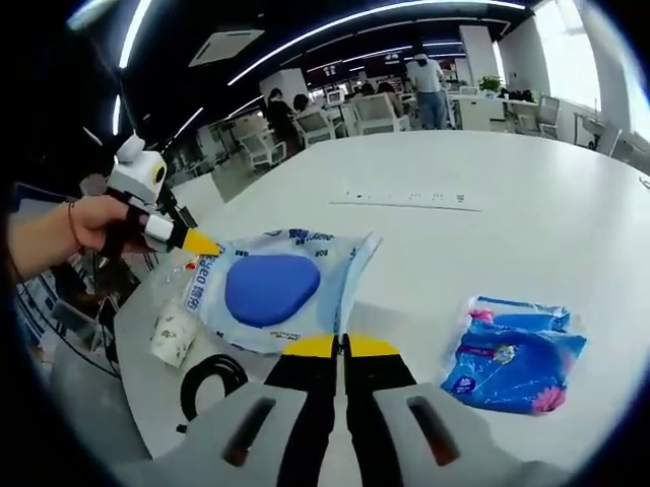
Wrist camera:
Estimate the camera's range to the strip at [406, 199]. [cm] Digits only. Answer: 36.6
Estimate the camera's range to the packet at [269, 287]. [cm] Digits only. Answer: 17.9
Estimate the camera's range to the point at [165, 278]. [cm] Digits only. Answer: 40.2
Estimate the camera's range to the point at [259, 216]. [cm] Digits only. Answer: 49.3
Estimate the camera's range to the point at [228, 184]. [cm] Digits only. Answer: 394.8
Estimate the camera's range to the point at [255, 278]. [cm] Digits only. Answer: 19.1
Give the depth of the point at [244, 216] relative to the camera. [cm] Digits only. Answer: 52.3
